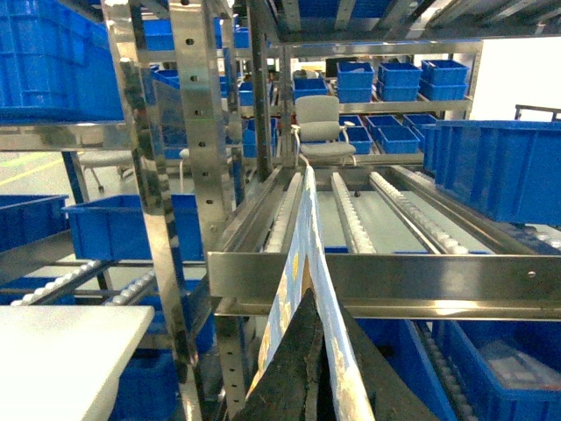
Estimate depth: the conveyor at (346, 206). Roughly 88 centimetres.
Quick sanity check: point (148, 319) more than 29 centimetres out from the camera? yep
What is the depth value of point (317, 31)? I'd say 117 centimetres.
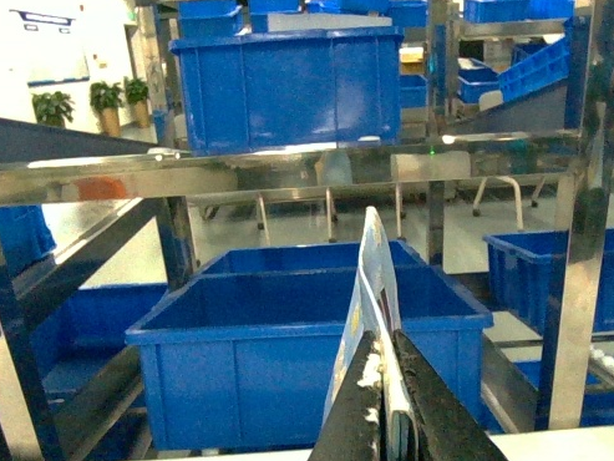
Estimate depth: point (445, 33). Roughly 108 centimetres.
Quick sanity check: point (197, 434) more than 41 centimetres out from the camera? yep
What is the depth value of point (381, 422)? I'd say 8 centimetres.
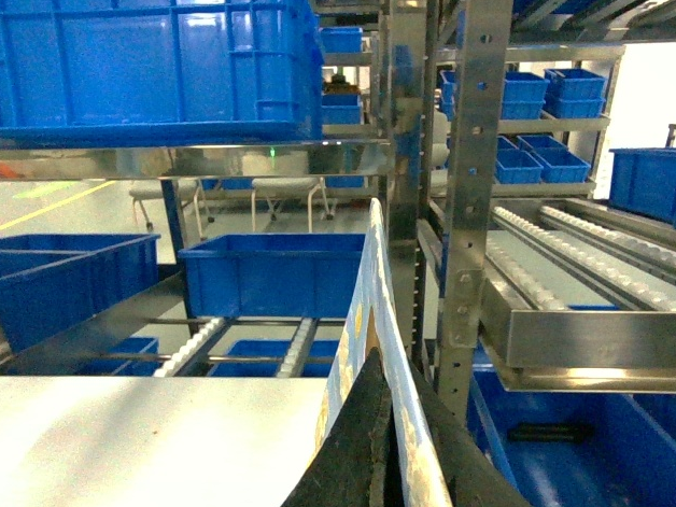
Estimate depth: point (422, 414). Roughly 7 centimetres.
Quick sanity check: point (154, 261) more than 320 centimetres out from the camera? nope
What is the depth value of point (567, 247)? I'd say 81 centimetres.
